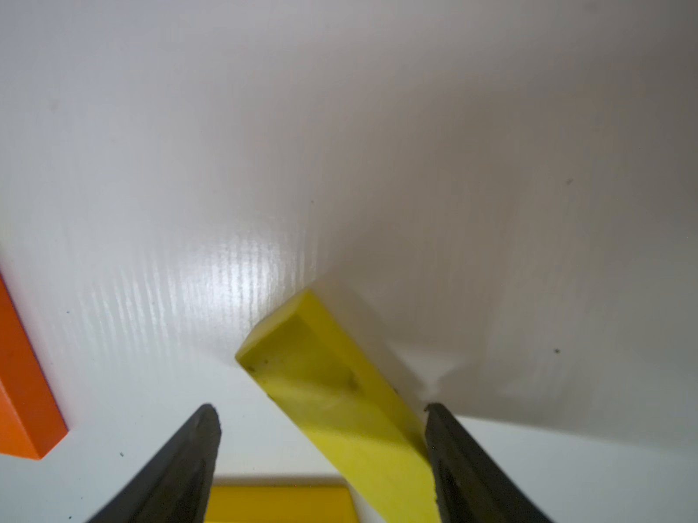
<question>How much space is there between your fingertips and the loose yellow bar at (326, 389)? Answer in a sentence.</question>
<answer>The gap between the jaw tips and the loose yellow bar at (326, 389) is about 0.5 inches.</answer>
